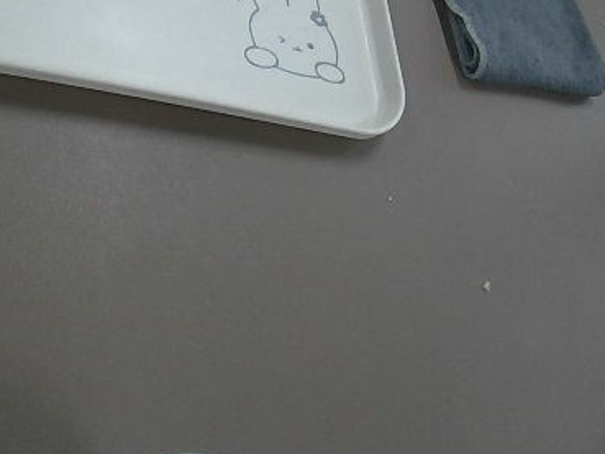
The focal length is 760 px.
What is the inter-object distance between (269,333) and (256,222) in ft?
0.169

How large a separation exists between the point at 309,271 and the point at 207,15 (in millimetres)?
135

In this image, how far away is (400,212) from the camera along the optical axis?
393 mm

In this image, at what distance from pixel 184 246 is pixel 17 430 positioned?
10.1cm

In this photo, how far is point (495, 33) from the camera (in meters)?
0.477

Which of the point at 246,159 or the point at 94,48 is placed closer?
the point at 94,48

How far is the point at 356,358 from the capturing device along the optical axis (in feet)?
1.129

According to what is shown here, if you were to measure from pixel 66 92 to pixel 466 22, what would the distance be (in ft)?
0.835

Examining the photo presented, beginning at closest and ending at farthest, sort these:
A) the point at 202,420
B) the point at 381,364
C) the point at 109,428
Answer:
the point at 109,428
the point at 202,420
the point at 381,364

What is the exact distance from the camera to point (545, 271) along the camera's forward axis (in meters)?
0.435

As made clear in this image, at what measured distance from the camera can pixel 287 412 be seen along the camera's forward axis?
0.314 meters

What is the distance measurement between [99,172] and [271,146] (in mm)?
89

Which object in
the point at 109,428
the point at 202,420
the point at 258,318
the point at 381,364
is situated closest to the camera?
the point at 109,428

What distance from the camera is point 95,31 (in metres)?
0.333

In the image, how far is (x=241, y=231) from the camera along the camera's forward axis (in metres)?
0.337

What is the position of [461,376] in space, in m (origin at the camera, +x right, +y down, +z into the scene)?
(0.076, 0.072, 0.373)

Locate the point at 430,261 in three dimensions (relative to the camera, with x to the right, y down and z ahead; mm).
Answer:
(64, 17, 391)

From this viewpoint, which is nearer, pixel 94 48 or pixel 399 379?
pixel 94 48

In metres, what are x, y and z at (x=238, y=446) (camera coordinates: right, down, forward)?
(-0.025, 0.086, 0.297)

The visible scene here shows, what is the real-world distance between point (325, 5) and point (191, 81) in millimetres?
108

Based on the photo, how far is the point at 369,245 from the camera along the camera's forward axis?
37.4 centimetres

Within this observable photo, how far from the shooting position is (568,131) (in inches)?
19.63

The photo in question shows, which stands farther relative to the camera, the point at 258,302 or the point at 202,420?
the point at 258,302
